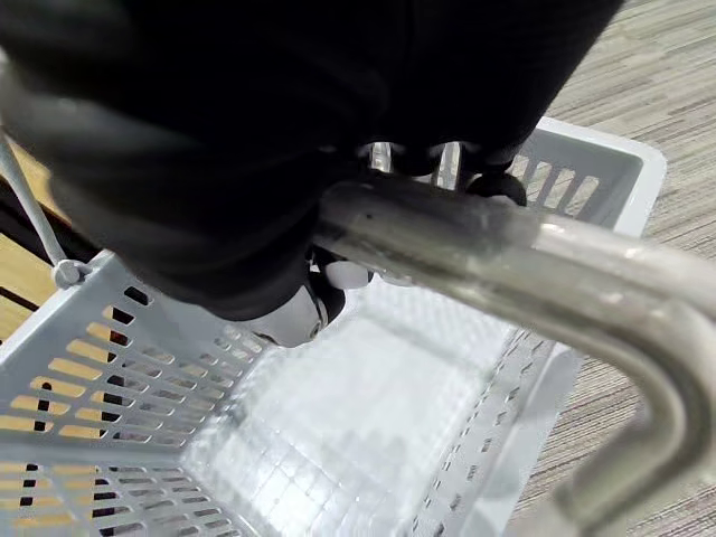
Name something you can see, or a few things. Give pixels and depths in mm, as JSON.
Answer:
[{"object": "basket handle", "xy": [537, 251], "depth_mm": 58}]

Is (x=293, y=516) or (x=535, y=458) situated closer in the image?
(x=535, y=458)

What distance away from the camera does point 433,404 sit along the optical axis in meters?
0.323

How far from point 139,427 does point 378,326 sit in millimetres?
238

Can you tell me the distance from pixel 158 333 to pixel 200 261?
9.55 inches

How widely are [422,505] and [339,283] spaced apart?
0.944 ft

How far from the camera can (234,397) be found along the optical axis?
35.3cm

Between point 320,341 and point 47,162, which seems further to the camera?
point 320,341

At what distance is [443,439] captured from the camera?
1.056ft

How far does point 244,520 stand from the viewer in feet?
1.002

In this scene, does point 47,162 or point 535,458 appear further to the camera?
point 535,458

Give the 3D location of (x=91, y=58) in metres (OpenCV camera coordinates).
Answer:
(-0.030, -0.026, 0.038)

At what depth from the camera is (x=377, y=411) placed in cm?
32.6

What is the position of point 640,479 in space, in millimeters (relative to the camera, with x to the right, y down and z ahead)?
(57, 38, 65)

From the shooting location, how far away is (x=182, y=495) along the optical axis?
0.293 meters

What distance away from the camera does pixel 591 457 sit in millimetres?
84

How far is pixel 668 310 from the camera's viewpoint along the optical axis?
4.9cm

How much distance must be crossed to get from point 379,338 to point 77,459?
0.267 m
